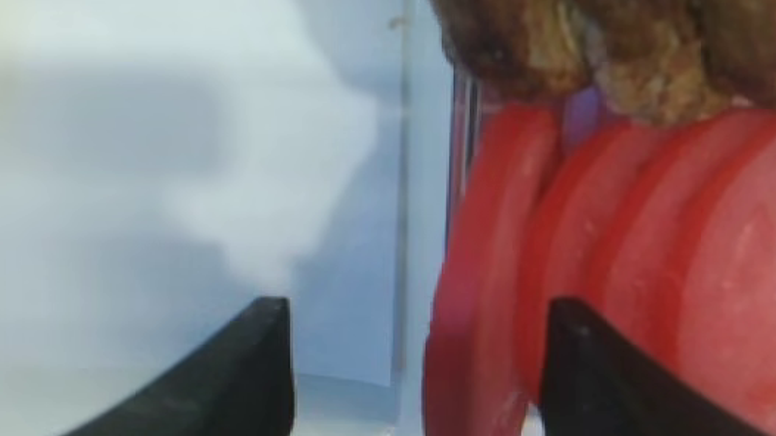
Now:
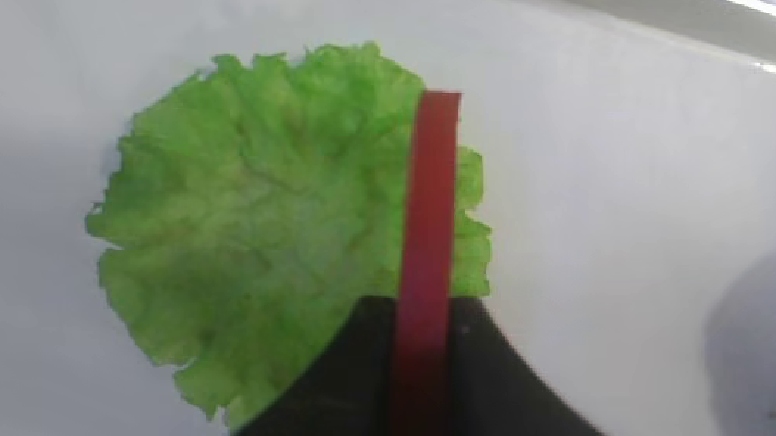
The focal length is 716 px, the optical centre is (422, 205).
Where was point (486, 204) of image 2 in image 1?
out of view
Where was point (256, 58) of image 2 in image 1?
out of view
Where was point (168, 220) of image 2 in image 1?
out of view
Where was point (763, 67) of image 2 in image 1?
out of view
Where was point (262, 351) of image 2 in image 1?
out of view
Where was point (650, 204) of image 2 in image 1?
out of view
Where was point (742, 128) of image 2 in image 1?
out of view
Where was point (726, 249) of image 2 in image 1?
out of view
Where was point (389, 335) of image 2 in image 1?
on the gripper
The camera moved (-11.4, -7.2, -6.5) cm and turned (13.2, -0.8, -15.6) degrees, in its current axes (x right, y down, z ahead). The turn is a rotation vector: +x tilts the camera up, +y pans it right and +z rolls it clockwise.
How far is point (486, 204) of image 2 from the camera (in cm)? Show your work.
In image 1: out of view, so can't triangulate
Estimated depth ≈ 23.7 cm
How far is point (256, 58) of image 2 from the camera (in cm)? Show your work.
In image 1: out of view, so can't triangulate
Estimated depth ≈ 22.3 cm
